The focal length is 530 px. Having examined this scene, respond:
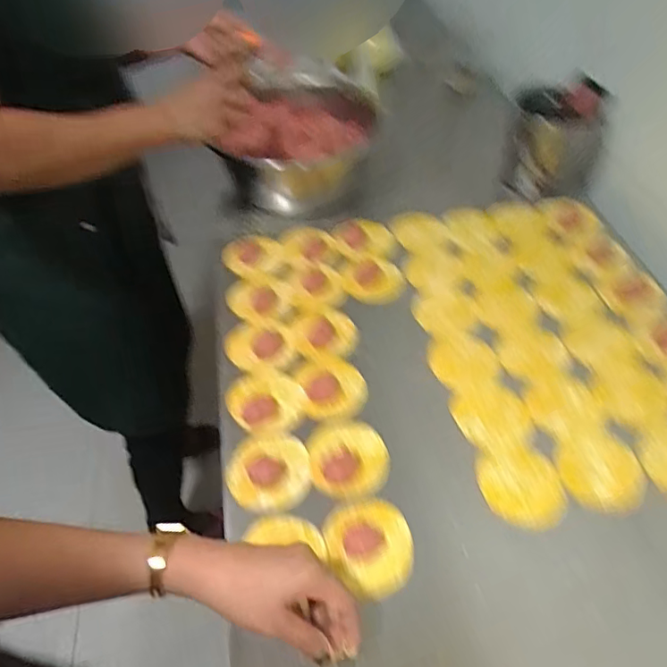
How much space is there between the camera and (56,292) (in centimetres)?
75.6

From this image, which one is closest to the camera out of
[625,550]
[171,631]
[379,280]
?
[625,550]

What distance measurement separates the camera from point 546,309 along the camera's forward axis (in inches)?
27.62

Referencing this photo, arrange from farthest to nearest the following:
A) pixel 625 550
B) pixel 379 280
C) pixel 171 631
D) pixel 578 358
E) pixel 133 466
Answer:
pixel 133 466 → pixel 171 631 → pixel 379 280 → pixel 578 358 → pixel 625 550

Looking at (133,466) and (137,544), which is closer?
(137,544)

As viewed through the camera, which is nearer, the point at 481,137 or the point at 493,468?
the point at 493,468

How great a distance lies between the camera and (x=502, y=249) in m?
0.769

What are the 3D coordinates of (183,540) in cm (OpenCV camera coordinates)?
(-10.7, 14.8, 38.1)

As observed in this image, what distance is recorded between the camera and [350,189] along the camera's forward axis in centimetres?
87.8

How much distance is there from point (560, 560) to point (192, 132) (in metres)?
0.705

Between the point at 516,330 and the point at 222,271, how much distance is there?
0.584 m

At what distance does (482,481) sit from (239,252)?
0.455m

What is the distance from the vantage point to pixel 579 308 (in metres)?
0.702

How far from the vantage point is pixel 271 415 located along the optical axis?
0.595 meters

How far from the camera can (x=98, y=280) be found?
2.504 feet

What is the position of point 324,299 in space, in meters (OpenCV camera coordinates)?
(-0.012, -0.044, 0.700)

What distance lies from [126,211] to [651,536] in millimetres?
681

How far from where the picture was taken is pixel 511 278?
735 mm

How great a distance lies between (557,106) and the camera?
808 millimetres

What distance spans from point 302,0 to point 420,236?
1.373 ft

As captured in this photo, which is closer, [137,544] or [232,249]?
[137,544]

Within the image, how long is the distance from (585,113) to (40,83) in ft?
2.519

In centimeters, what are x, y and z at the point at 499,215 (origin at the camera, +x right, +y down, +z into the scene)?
(25.6, -18.2, 82.4)
